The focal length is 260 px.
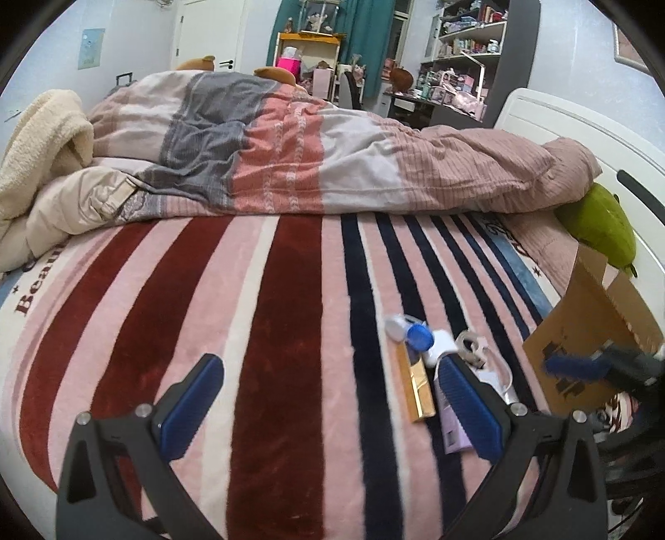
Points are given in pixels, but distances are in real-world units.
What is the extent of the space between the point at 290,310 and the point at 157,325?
0.15 m

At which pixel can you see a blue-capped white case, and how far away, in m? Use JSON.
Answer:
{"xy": [418, 337], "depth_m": 0.240}

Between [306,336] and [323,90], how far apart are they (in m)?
2.46

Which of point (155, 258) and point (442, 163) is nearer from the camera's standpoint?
point (155, 258)

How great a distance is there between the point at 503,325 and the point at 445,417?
0.655 feet

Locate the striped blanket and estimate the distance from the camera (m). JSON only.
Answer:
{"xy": [291, 332], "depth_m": 0.253}

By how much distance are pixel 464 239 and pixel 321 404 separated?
448 mm

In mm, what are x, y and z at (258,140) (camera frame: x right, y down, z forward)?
(-127, -245, 382)

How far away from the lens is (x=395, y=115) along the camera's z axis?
1.82 meters

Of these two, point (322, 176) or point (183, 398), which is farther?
point (322, 176)

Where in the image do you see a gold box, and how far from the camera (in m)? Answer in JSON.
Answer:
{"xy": [416, 391], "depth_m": 0.215}

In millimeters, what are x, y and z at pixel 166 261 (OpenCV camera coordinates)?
(-218, -26, 287)

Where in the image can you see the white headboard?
(582,125)

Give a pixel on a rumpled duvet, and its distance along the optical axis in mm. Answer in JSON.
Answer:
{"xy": [312, 146], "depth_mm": 410}

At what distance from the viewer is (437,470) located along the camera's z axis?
0.542 ft

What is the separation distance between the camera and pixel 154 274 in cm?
26.7

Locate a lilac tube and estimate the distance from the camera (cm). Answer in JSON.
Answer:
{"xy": [453, 434], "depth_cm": 17.8}

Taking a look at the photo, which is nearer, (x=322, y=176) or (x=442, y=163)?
(x=322, y=176)

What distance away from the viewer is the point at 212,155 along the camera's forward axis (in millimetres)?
378

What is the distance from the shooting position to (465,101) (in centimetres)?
110.5

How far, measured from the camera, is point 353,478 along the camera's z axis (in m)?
0.16

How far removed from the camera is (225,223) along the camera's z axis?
0.38 meters

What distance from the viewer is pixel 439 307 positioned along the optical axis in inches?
12.65
